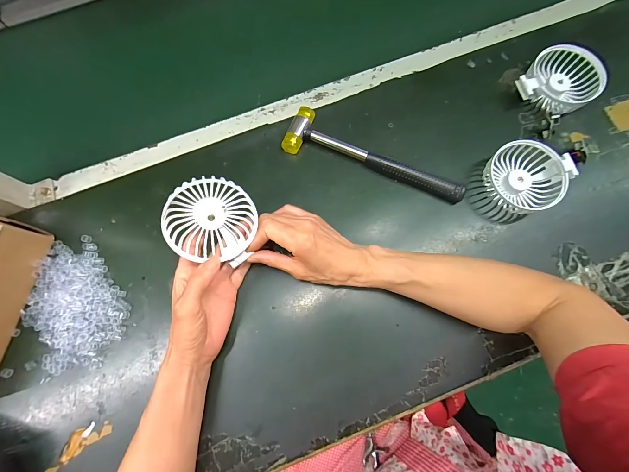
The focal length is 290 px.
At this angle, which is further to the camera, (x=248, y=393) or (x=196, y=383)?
(x=248, y=393)

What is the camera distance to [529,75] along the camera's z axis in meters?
0.399

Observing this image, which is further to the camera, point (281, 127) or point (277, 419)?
point (281, 127)

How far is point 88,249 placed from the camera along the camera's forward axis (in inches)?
14.67

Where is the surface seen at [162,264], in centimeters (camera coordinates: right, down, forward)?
(-19.3, 3.6, 37.3)

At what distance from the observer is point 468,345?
341 millimetres

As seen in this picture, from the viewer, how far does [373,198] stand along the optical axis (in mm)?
385

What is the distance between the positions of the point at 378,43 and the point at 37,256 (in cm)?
62.3

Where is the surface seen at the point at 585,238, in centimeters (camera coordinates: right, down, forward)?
(34.8, 0.3, 37.9)

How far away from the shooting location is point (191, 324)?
280mm

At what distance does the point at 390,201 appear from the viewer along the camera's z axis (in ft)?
1.260

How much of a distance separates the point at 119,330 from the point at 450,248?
416 millimetres

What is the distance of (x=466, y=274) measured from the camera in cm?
31.9

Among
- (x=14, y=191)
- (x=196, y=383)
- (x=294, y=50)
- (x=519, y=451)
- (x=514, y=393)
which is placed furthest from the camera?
(x=514, y=393)

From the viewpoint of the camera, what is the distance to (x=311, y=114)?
1.311 ft

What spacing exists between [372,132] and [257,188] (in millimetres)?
178

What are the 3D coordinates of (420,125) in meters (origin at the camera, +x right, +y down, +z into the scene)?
(0.147, -0.154, 0.410)

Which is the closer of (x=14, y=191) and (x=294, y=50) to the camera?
(x=14, y=191)

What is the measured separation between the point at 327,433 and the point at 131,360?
0.788 ft

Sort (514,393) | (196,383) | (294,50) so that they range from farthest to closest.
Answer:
(514,393)
(294,50)
(196,383)

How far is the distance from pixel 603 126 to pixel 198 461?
0.663 m

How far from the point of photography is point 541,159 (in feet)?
1.232

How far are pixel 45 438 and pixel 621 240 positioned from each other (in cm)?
73.1
